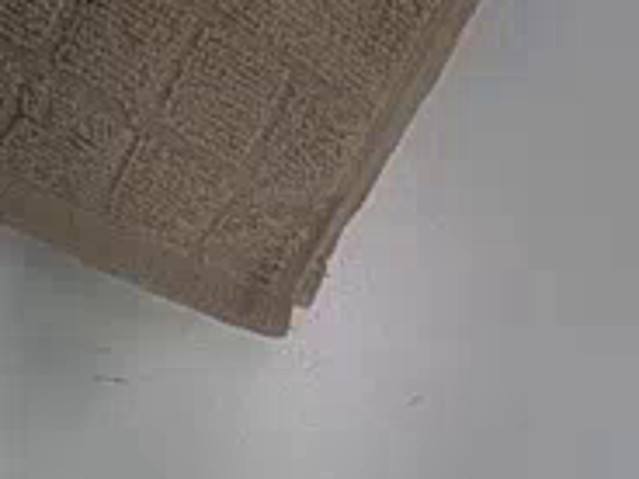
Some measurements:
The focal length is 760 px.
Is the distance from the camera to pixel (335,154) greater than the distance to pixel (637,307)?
No
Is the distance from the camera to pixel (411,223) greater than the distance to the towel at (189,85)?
Yes
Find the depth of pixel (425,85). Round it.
Approximately 22 centimetres
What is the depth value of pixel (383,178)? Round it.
Approximately 23 centimetres
